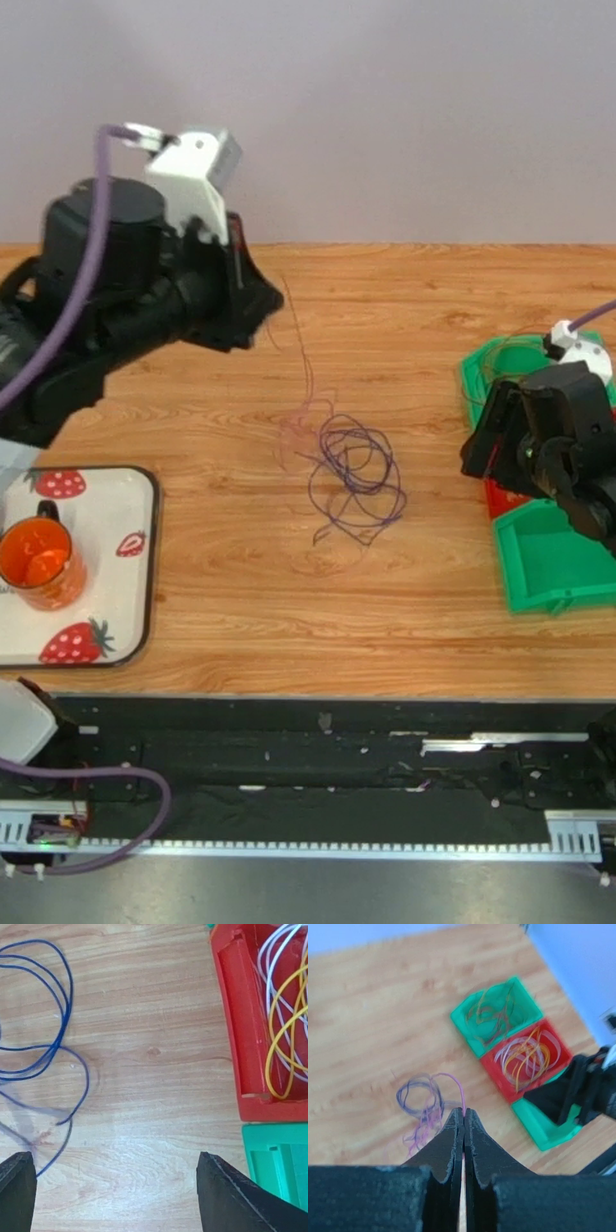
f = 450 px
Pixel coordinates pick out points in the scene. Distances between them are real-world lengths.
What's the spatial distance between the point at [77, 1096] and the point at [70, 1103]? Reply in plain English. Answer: About 8 millimetres, straight-line.
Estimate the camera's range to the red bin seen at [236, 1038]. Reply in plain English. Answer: Depth: 280 millimetres.
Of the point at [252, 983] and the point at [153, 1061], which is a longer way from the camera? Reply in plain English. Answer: The point at [153, 1061] is farther.
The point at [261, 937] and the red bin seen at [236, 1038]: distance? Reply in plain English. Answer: 59 millimetres
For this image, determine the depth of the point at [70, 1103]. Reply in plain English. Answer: The camera is 342 millimetres from the point at [70, 1103].
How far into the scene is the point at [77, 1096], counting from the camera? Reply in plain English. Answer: It's about 341 millimetres away.
